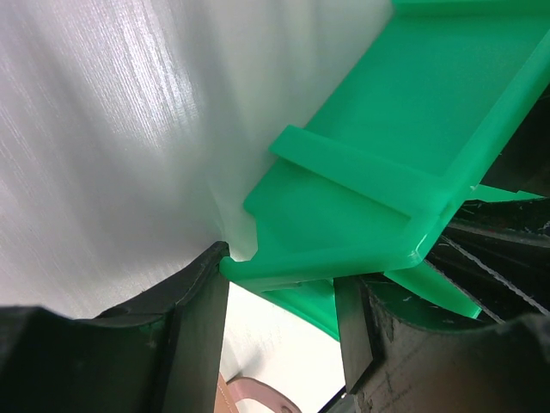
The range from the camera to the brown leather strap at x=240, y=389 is 0.20 m.
